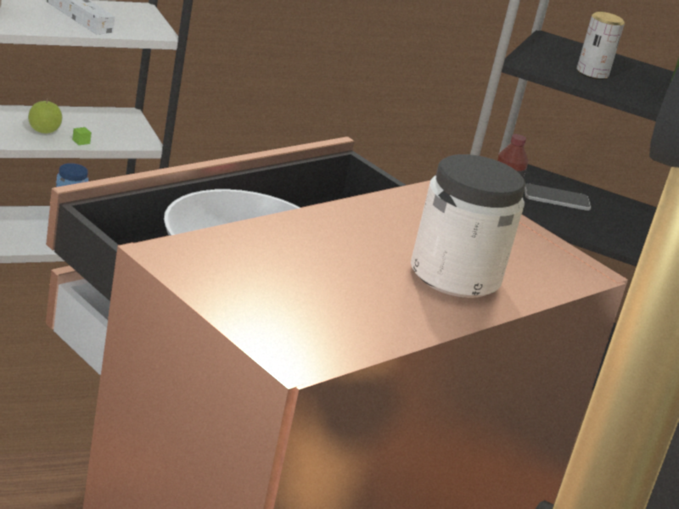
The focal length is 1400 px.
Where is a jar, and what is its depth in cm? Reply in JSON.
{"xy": [468, 226], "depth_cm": 119.2}
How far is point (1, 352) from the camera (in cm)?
268.0
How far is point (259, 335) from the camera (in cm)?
111.0
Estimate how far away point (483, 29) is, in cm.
504.8
